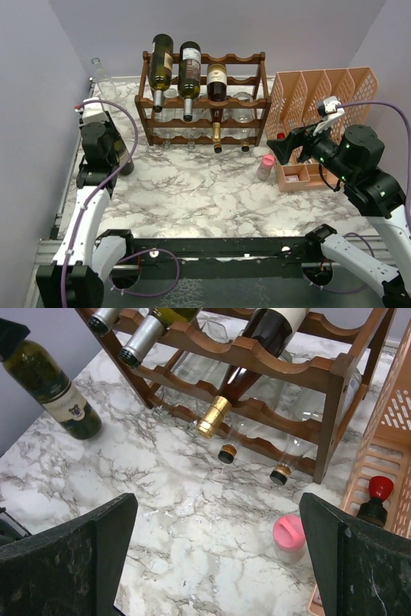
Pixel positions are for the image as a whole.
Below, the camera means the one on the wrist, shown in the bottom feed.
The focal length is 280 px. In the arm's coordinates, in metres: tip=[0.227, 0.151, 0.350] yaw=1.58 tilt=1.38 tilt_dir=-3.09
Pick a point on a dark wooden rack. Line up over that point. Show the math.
Dark wooden rack: pixel (257, 360)
Going straight down, the gripper lands at: (268, 577)
Gap right in the picture ≈ 0.023 m (as if seen from straight overhead; perspective puts the point's pixel left of the landing spot)
Gap up in the picture ≈ 0.201 m
Picture right, in the arm's axes = (cos(yaw), sin(yaw)) = (cos(1.58), sin(1.58)) = (-0.009, 1.000)
Picture up, in the arm's axes = (-sin(yaw), cos(yaw)) = (-1.000, -0.009)
Move = gap right * picture right + gap up * picture up = 0.023 * (-0.009, 1.000) + 0.201 * (-1.000, -0.009) = (-0.201, 0.021) m
Target = tip + move = (0.227, 0.151) + (-0.201, 0.021) = (0.026, 0.172) m
Length of the move = sqrt((-0.201)^2 + 0.021^2) = 0.202 m
Already lined up (within 0.02 m)? 0.202 >= 0.02, so no
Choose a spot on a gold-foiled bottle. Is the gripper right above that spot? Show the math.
Gold-foiled bottle: pixel (216, 414)
Going straight down, the gripper lands at: (268, 577)
Gap right in the picture ≈ -0.050 m
Gap up in the picture ≈ 0.210 m
Picture right, in the arm's axes = (cos(yaw), sin(yaw)) = (cos(1.58), sin(1.58)) = (-0.009, 1.000)
Picture up, in the arm's axes = (-sin(yaw), cos(yaw)) = (-1.000, -0.009)
Move = gap right * picture right + gap up * picture up = -0.050 * (-0.009, 1.000) + 0.210 * (-1.000, -0.009) = (-0.210, -0.052) m
Target = tip + move = (0.227, 0.151) + (-0.210, -0.052) = (0.017, 0.099) m
Length of the move = sqrt((-0.210)^2 + (-0.052)^2) = 0.216 m
Lined up (within 0.02 m)? 0.216 >= 0.02, so no
